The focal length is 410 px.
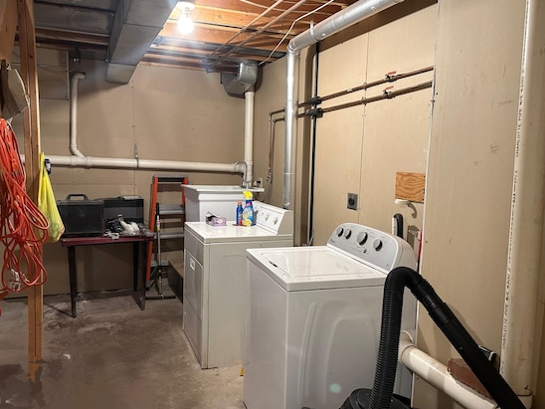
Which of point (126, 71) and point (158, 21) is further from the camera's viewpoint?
point (126, 71)

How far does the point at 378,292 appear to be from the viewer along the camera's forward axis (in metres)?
1.86

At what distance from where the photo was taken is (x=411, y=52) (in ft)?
7.36

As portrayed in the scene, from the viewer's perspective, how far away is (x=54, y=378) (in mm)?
2618

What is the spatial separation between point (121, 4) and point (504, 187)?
2.33 m

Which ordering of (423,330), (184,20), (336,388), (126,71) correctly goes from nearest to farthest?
(423,330), (336,388), (184,20), (126,71)

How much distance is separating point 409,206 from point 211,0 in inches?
72.5

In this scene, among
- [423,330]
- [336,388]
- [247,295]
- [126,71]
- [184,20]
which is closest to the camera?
[423,330]

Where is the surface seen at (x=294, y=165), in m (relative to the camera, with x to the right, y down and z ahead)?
(0.18, -0.31, 3.30)

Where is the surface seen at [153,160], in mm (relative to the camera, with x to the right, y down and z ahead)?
(-1239, -456, 4291)

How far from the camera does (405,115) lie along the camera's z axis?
7.48ft

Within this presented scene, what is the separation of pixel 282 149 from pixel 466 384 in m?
2.84

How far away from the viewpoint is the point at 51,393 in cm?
246

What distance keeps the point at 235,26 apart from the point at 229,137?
162 cm

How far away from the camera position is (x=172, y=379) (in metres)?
2.66

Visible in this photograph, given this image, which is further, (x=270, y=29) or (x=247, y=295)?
(x=270, y=29)

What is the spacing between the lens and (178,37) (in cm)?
331

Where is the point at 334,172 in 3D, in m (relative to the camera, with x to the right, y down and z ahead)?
(0.44, -0.23, 2.98)

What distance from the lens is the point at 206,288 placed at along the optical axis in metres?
2.74

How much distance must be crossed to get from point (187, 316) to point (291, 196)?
4.06 feet

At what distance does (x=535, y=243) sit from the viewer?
1045mm

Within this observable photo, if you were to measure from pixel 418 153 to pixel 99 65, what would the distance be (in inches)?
131
